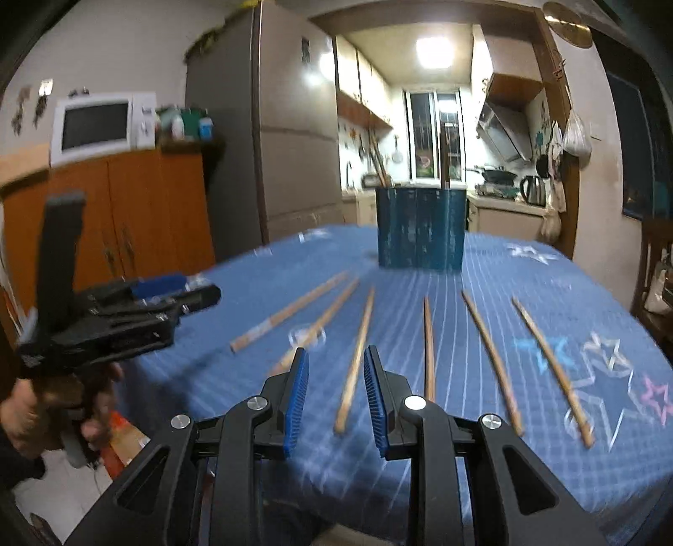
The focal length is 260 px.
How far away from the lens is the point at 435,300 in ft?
1.01

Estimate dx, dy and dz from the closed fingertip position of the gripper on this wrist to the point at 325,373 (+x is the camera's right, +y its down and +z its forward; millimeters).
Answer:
(-9, 33, 70)

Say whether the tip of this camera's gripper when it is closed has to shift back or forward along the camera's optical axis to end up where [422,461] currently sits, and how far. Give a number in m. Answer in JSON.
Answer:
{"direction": "back", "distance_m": 0.079}

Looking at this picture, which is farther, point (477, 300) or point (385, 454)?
point (477, 300)

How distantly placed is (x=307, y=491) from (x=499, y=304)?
29.4 cm

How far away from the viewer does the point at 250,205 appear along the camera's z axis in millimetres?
927

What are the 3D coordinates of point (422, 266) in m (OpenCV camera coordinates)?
(0.140, -0.033, 0.401)

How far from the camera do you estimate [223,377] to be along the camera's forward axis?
0.20 m

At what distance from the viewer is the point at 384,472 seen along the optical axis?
112 mm

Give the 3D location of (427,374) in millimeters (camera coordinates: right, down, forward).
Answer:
(70, 67, 182)

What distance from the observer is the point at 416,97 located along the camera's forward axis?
2741 millimetres

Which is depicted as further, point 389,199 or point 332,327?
point 389,199

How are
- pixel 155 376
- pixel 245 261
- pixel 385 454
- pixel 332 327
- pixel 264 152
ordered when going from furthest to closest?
1. pixel 264 152
2. pixel 245 261
3. pixel 332 327
4. pixel 155 376
5. pixel 385 454

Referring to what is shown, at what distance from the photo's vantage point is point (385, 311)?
290 mm

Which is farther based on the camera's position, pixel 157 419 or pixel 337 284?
pixel 337 284

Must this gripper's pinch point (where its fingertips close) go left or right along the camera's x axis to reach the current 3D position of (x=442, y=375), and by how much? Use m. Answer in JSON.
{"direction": "right", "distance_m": 0.083}

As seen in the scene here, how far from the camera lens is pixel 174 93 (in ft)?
2.90

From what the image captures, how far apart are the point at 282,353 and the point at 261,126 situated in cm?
87.2

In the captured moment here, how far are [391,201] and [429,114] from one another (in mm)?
3475

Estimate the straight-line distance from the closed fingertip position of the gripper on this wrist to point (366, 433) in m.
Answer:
0.06

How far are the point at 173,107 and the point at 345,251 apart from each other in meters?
0.91

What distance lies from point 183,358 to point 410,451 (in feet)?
0.76

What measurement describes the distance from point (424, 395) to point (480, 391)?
0.04m

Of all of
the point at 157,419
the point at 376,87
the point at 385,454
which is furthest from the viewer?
the point at 376,87

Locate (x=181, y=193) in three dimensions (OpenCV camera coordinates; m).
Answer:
(-0.578, -0.349, 0.803)

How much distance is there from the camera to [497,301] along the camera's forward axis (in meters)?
0.29

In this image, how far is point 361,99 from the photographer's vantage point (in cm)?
192.3
